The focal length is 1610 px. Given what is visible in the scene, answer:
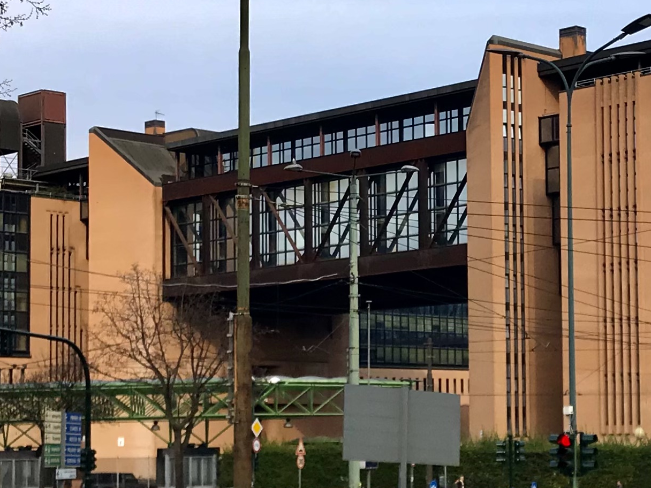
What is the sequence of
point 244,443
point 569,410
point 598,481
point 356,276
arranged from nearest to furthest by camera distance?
point 244,443, point 569,410, point 356,276, point 598,481

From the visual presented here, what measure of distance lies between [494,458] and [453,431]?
52.2m

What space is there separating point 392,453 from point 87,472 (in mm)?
28737

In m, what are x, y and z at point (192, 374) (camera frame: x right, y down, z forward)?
(-6.47, 6.38, 79.50)

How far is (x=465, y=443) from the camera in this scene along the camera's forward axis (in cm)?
7906

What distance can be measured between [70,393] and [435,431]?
171 feet

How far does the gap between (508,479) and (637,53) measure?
4107 centimetres

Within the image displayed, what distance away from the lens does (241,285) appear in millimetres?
20685

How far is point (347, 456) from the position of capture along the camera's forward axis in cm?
2279

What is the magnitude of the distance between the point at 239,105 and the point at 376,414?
4.97 meters

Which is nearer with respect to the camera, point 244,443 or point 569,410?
point 244,443

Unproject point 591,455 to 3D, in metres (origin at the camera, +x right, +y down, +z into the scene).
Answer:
(4.50, 3.57, 27.04)

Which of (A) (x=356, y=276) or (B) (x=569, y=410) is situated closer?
(B) (x=569, y=410)

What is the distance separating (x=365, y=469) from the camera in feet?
223

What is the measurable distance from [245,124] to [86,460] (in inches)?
1199

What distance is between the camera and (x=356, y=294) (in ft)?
159

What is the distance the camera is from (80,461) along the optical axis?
1491 inches

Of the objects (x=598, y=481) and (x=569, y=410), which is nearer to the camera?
(x=569, y=410)

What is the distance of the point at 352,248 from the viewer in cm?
5062

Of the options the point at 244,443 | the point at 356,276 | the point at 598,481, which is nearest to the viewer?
the point at 244,443

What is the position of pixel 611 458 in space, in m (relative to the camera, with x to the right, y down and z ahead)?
(12.99, 9.77, 72.71)

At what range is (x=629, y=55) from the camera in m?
35.6

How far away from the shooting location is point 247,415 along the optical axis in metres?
20.2
